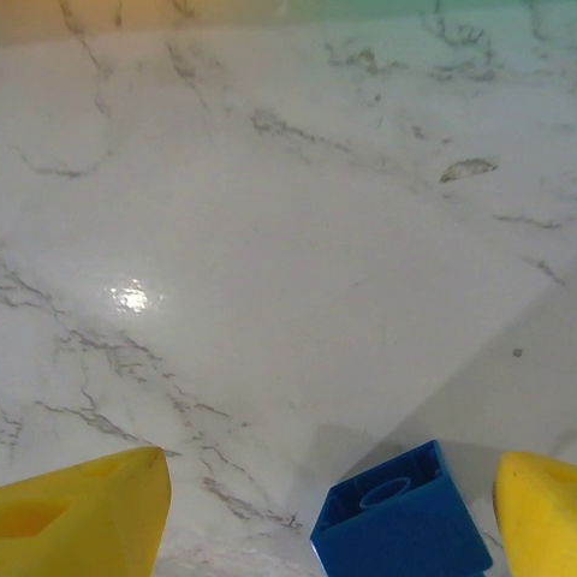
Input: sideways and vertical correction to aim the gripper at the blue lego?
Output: 13 mm right; 7 mm down
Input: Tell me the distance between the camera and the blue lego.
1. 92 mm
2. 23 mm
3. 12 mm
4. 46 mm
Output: 1. 92 mm
